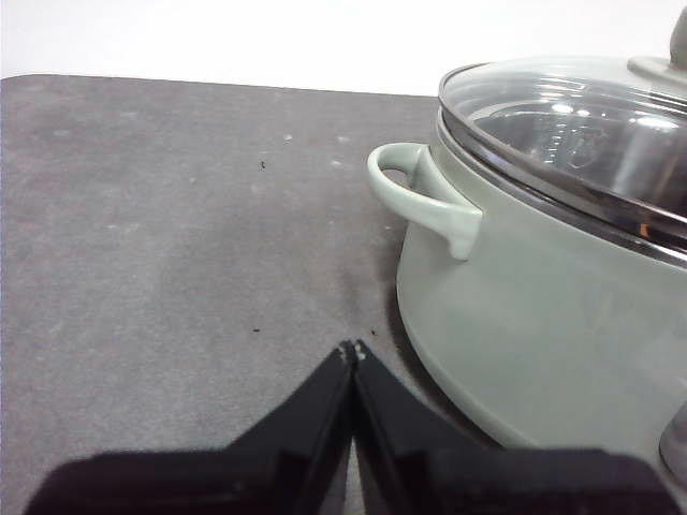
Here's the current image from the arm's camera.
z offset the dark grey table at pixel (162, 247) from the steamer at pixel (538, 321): 17 cm
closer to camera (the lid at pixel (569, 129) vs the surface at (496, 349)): the surface at (496, 349)
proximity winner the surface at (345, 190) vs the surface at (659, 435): the surface at (659, 435)
